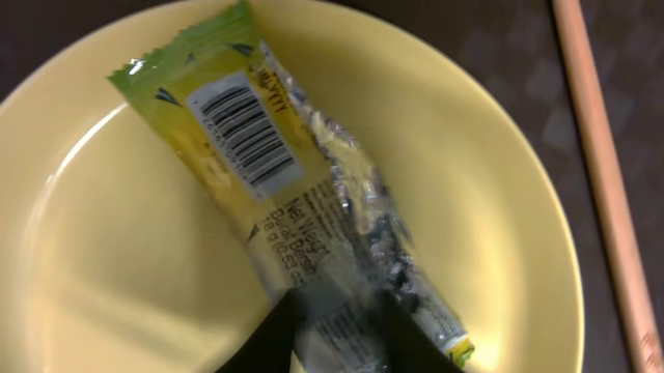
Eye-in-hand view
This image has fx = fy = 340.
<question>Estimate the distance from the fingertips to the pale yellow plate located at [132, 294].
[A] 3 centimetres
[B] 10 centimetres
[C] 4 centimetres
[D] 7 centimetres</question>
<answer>[D]</answer>
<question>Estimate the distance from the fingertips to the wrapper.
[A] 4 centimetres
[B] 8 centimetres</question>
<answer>[A]</answer>
